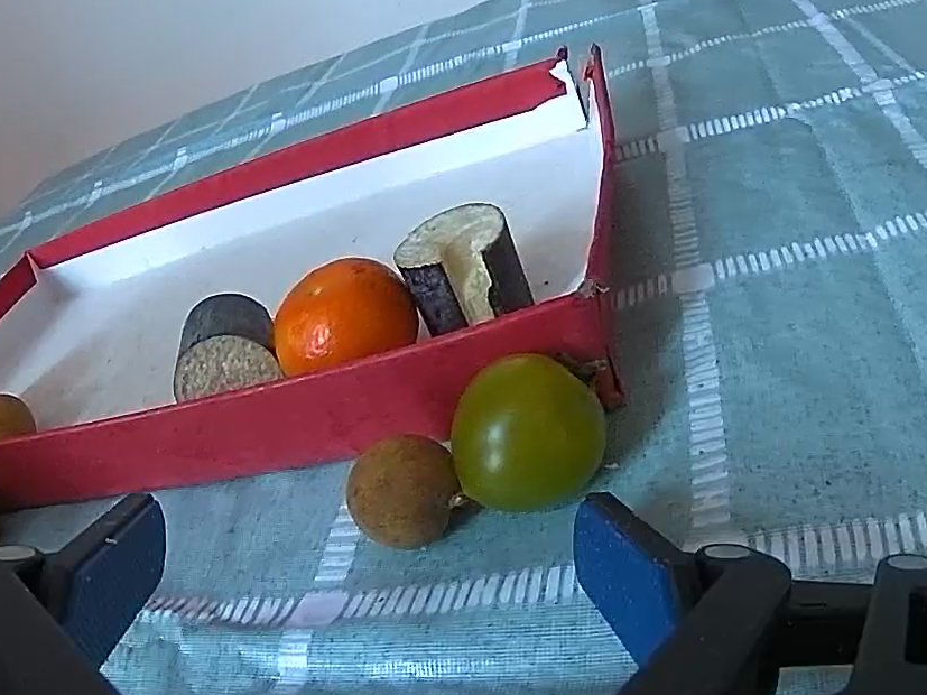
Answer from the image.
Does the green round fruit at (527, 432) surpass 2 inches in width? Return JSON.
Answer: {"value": false}
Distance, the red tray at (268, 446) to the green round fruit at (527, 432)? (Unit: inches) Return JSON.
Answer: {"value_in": 3.4}
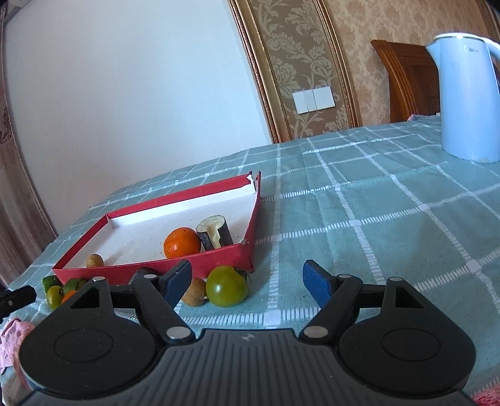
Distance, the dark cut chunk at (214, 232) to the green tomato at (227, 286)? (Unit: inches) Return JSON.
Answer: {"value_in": 3.3}
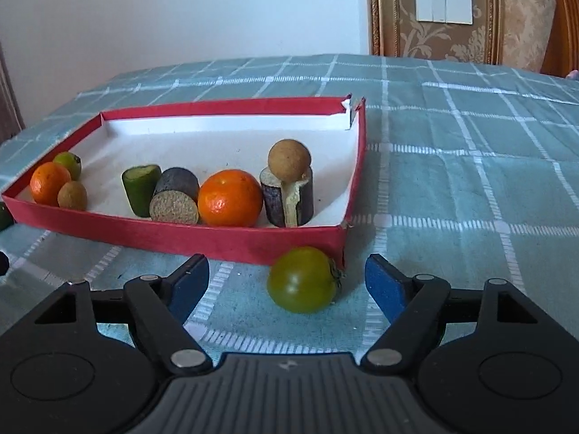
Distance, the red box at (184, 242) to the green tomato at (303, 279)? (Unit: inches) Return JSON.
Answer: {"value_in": 3.3}
